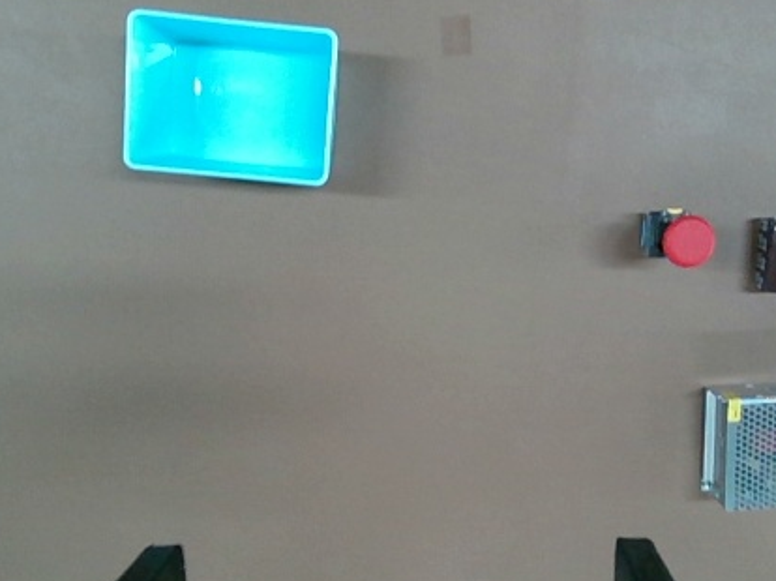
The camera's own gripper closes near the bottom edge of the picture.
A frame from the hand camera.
(1) The red button, left or right of the fingertips, and how much? In cm, please. Reply in plain English.
Solution: Something like 17.7 cm right.
(2) How much higher or lower than the tool line is the red button, as seen by the wrist camera? In cm, please. Reply in plain English.
Solution: That's 6.3 cm up, gripper frame.
(3) I'd like the distance from the camera to the red button. In cm, please. Reply in plain English.
Solution: I'd say 52.9 cm.
